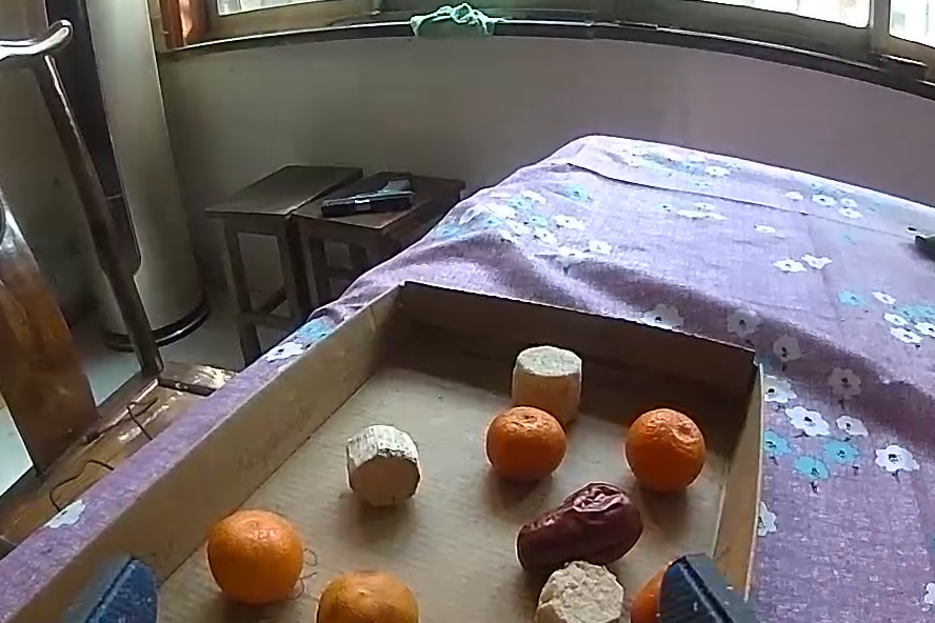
Listing the wrinkled red date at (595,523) and the orange at (366,614) by position from left to right, someone accidentally reversed the order. Which ended up last, the wrinkled red date or the orange at (366,614)?
(A) the orange (B) the wrinkled red date
A
Would shifting the orange at (366,614) a little to the right in the picture bring it closer to the wrinkled red date there?
(A) no (B) yes
B
